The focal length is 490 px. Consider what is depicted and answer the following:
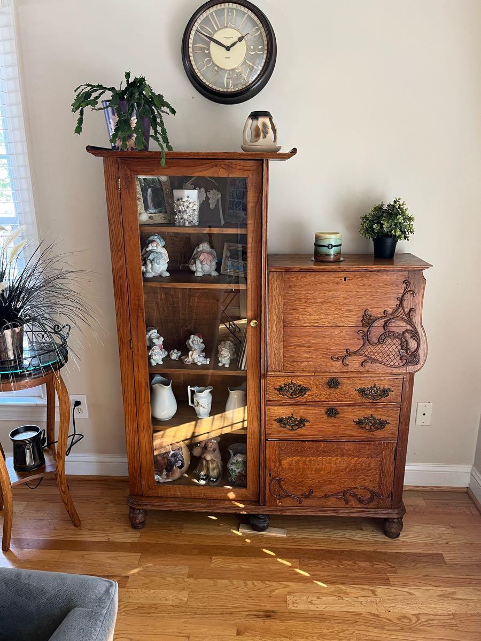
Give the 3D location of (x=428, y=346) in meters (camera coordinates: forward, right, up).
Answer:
(2.19, 0.83, -0.12)

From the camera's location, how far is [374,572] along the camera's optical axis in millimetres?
1851

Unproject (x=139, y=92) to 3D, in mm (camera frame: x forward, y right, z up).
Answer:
(1633, -333, 754)

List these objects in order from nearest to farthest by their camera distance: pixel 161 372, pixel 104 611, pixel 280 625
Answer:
1. pixel 104 611
2. pixel 280 625
3. pixel 161 372

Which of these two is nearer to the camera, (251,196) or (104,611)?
(104,611)

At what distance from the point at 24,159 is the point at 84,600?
174 centimetres

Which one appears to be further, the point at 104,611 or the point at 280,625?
the point at 280,625

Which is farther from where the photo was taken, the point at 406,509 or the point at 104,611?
the point at 406,509

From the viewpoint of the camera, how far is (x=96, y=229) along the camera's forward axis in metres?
2.14

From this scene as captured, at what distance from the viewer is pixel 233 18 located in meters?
1.85

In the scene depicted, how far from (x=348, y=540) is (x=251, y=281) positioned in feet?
3.71

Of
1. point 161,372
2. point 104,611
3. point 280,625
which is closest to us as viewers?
point 104,611

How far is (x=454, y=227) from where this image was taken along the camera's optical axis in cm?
205

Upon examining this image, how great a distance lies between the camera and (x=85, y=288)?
221cm

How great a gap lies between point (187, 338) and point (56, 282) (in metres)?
0.71

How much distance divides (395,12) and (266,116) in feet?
2.22

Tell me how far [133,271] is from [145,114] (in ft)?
1.77

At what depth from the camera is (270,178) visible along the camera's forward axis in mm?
2023

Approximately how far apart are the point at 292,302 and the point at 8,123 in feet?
4.57

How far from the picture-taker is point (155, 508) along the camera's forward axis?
203cm

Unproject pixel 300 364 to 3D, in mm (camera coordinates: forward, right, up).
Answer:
(1854, 225, -163)

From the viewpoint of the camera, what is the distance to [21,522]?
213 cm

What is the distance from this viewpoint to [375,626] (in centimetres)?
164
